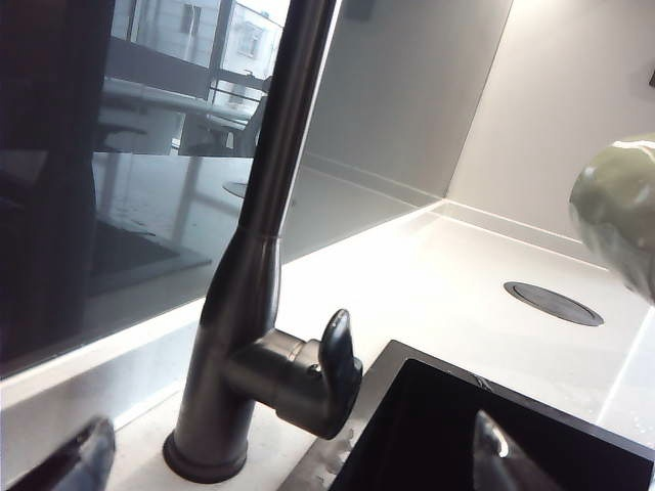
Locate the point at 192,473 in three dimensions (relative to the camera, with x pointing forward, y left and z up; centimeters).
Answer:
(25.8, 7.9, -12.5)

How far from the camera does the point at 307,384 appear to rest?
0.748 feet

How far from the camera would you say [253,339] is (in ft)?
0.80

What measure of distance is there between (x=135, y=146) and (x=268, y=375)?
144 mm

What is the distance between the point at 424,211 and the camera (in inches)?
42.91

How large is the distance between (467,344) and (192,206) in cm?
36.4

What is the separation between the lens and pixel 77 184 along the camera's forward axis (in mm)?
231

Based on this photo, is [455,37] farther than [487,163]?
No

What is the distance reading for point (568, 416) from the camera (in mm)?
437

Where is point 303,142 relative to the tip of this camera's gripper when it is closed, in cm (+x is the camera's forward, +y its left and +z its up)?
(13.5, 0.7, 9.0)

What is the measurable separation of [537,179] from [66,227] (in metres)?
1.27

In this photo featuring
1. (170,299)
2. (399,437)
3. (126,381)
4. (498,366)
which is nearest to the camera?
(126,381)

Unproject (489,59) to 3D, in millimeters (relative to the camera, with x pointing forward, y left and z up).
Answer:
(1226, -403, 491)

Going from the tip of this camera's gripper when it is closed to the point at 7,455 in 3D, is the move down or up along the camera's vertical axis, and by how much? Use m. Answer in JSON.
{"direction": "down", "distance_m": 0.059}

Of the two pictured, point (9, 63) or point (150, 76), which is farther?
point (150, 76)

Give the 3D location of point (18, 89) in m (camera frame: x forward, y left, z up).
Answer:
(0.190, 0.130, 0.064)

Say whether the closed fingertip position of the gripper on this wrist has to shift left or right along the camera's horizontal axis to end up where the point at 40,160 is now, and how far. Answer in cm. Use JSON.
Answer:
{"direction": "left", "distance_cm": 12.3}

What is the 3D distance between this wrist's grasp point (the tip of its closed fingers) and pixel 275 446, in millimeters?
225

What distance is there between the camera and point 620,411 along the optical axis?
1.572 ft

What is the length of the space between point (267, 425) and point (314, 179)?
269 millimetres

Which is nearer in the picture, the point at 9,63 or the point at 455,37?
the point at 9,63

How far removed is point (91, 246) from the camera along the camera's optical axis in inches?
9.92

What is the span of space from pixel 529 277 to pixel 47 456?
896 millimetres

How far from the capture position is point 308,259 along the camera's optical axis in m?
0.53

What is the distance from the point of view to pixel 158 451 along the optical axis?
0.27m

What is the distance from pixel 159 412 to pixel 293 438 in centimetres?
8.8

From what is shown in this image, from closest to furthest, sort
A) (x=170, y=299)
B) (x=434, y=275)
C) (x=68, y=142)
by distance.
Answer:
(x=68, y=142), (x=170, y=299), (x=434, y=275)
